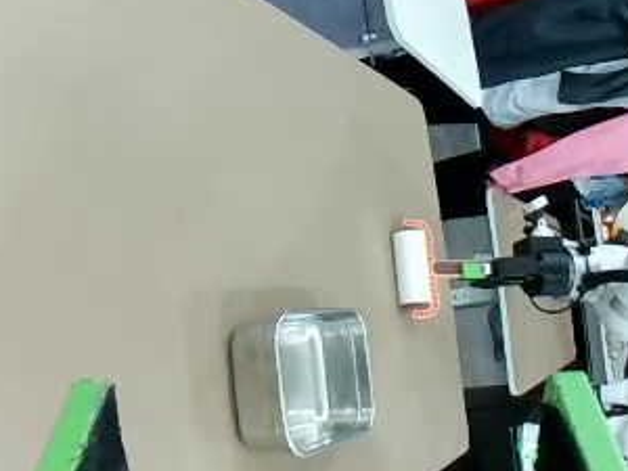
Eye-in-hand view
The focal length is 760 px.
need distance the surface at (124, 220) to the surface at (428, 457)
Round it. Somewhere around 64 centimetres.
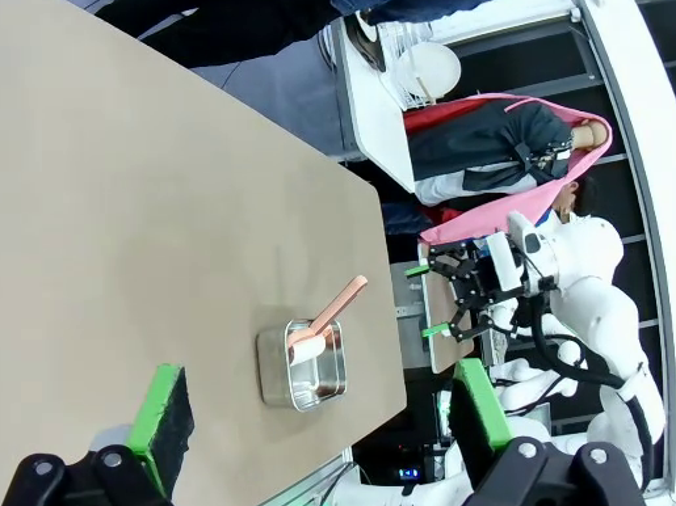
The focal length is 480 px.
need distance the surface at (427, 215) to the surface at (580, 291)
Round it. Somewhere around 162 centimetres.
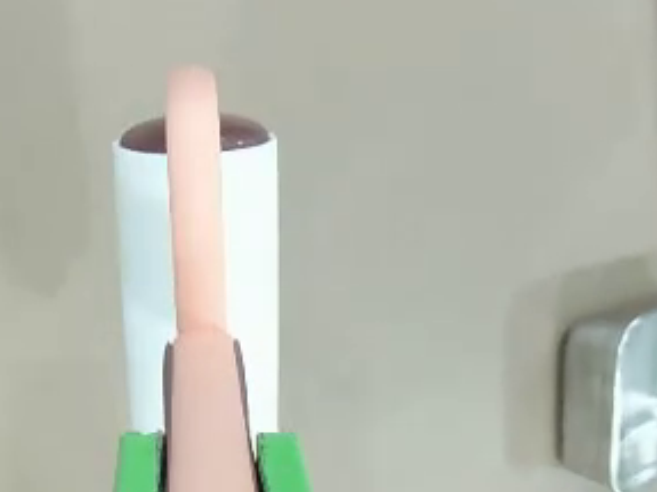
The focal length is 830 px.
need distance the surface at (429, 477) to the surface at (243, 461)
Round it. Somewhere around 37 centimetres.
